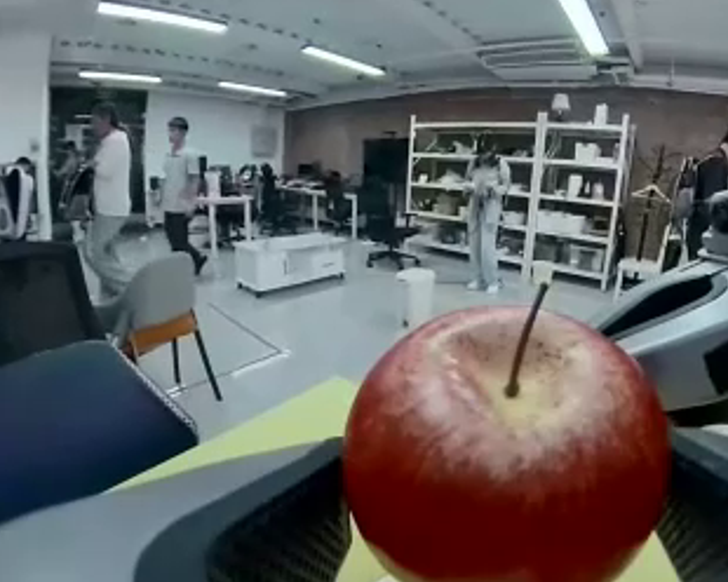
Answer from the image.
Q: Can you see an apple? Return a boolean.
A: True
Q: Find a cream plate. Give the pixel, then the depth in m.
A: Not in view.
